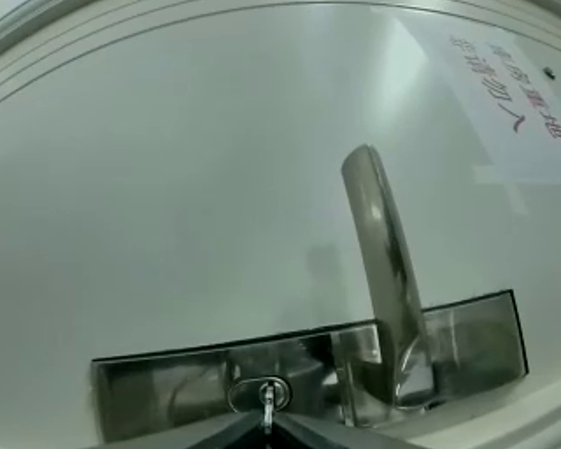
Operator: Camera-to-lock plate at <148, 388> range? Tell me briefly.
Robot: Roughly 14.3 centimeters.
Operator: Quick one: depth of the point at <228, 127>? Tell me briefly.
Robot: Roughly 24.1 centimeters from the viewpoint.
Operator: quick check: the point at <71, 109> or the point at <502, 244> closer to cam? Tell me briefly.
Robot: The point at <502, 244>, it seems.
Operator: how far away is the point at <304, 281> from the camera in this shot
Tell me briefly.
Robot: 17.9 centimeters from the camera.
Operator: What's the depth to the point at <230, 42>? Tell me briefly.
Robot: Its depth is about 30.3 centimeters.
